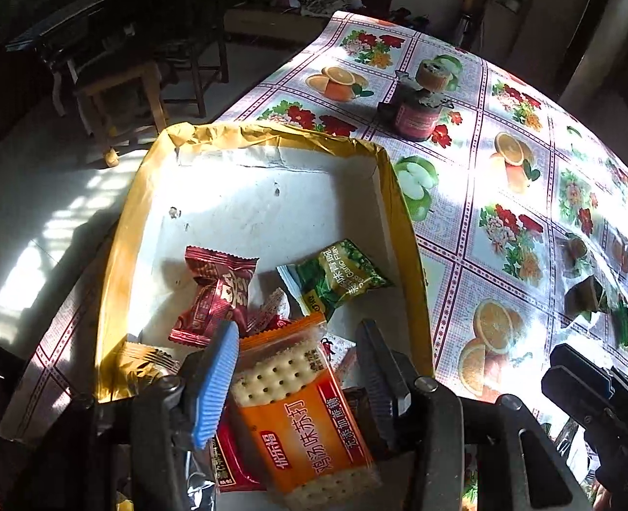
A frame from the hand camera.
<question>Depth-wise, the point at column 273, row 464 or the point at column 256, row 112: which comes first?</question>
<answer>That would be the point at column 273, row 464.</answer>
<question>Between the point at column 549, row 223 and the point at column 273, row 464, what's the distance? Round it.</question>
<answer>~15 inches</answer>
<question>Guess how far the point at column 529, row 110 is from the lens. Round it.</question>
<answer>The camera is 13 inches from the point at column 529, row 110.</answer>
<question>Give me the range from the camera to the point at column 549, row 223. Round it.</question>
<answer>I'd estimate 11 inches.</answer>
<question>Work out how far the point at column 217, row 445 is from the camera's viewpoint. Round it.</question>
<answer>I'd estimate 5 inches.</answer>
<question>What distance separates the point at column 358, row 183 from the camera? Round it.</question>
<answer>The depth is 10 inches.</answer>
